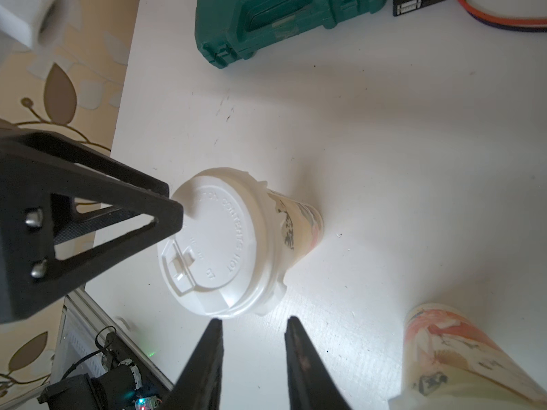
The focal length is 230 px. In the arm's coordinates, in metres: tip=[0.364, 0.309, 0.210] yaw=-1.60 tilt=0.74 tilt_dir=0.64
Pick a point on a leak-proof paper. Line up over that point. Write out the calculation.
Leak-proof paper: at (272, 298)
Spot straight below the gripper: (336, 262)
Error right in the image ≈ -0.012 m
Error up in the image ≈ -0.001 m
Image right, in the arm's axes = (cos(yaw), sin(yaw)) = (cos(-1.60), sin(-1.60)) = (-0.029, -1.000)
Image up, in the arm's axes = (-sin(yaw), cos(yaw)) = (1.000, -0.029)
Move = error right * image right + error up * image up = -0.012 * (-0.029, -1.000) + (-0.001) * (1.000, -0.029) = (-0.001, 0.012) m
Goal = tip + move = (0.364, 0.309) + (-0.001, 0.012) = (0.363, 0.321) m
Length of the move = sqrt((-0.001)^2 + 0.012^2) = 0.012 m
Lined up before the move (within 0.02 m)? 0.012 < 0.02, so yes
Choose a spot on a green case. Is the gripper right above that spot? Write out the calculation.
Green case: at (270, 25)
Spot straight below the gripper: (336, 262)
Error right in the image ≈ -0.064 m
Error up in the image ≈ 0.274 m
Image right, in the arm's axes = (cos(yaw), sin(yaw)) = (cos(-1.60), sin(-1.60)) = (-0.029, -1.000)
Image up, in the arm's axes = (-sin(yaw), cos(yaw)) = (1.000, -0.029)
Move = error right * image right + error up * image up = -0.064 * (-0.029, -1.000) + 0.274 * (1.000, -0.029) = (0.276, 0.056) m
Goal = tip + move = (0.364, 0.309) + (0.276, 0.056) = (0.640, 0.365) m
Length of the move = sqrt(0.276^2 + 0.056^2) = 0.282 m
Lined up (within 0.02 m)? 0.282 >= 0.02, so no
